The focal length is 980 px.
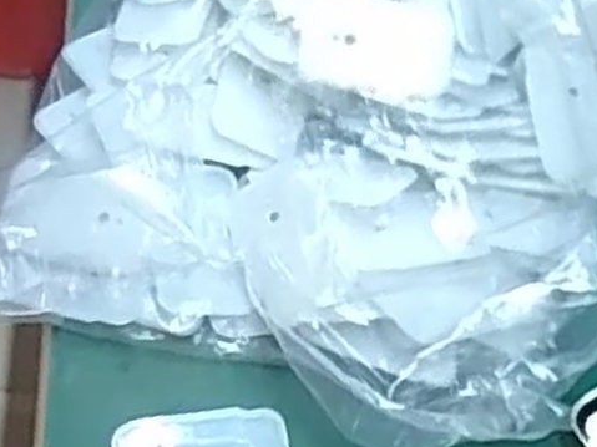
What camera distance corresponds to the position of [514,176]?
0.458m

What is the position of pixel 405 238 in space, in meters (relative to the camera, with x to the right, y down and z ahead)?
(0.045, 0.006, 0.425)

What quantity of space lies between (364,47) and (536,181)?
3.86 inches

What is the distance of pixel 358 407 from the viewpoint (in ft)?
1.320

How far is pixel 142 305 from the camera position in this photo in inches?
15.95

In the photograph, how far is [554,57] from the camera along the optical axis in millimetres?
468

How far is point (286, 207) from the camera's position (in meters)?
0.428

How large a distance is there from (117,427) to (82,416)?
0.048 ft

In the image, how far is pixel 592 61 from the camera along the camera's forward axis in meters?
0.475

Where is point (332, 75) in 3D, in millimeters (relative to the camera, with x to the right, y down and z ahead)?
(15, -67, 446)

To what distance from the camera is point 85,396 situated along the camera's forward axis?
403 millimetres

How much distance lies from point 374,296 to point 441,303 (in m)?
0.030

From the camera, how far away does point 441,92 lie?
450mm

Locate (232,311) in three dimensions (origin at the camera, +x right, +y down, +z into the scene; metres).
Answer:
(-0.028, 0.037, 0.422)

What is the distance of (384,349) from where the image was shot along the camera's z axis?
41.1cm

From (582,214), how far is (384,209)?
93mm
